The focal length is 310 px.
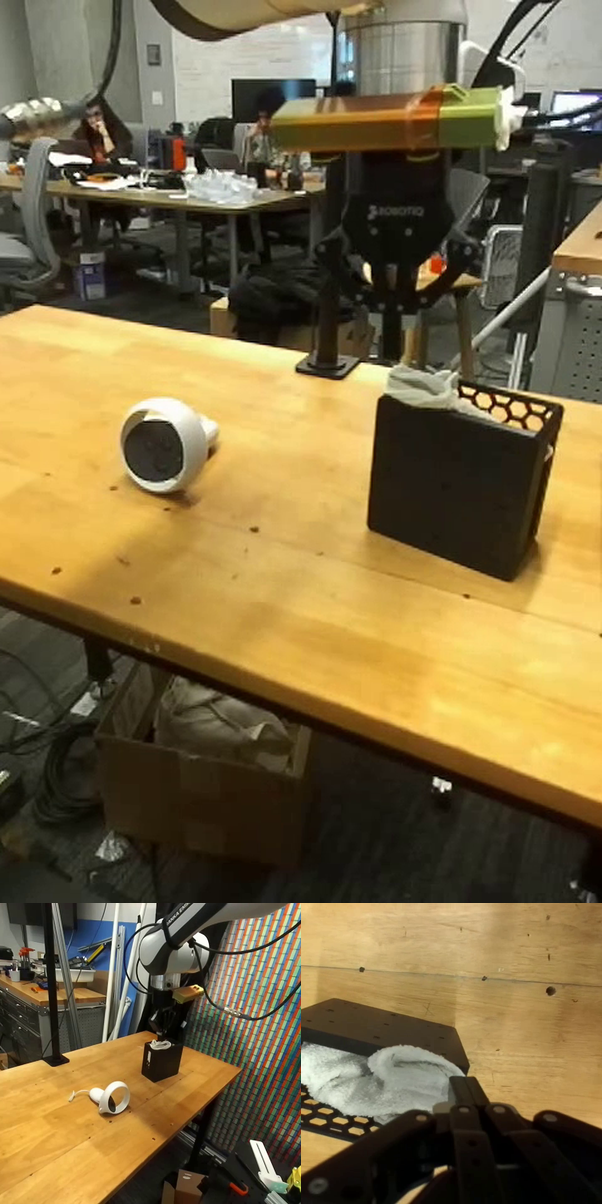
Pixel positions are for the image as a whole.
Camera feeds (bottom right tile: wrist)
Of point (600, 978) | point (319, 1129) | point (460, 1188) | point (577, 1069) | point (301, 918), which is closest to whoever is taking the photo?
point (460, 1188)

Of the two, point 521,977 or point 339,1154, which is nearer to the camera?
point 339,1154

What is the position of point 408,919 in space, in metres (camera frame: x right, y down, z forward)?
(-0.043, -0.133, 0.302)

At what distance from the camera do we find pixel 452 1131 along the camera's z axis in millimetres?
107

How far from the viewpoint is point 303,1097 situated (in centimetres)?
24.3

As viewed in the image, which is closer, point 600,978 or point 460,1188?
point 460,1188

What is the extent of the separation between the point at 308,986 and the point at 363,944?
2.92 inches

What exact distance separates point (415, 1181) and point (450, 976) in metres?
0.241

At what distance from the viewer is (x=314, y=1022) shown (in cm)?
21.0

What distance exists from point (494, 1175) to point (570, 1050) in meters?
0.292

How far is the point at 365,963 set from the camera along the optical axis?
1.019ft

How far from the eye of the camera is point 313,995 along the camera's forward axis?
0.315 meters

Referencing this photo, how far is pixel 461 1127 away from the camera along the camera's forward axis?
0.377ft

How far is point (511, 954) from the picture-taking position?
1.047 feet

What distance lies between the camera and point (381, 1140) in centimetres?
10.3

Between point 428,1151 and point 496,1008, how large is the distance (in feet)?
0.773

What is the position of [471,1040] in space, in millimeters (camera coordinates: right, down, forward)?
(21, -14, 341)

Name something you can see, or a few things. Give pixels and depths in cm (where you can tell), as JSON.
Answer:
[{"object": "black box", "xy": [374, 1028], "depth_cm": 23.7}, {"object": "white towel", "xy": [340, 1083]}]
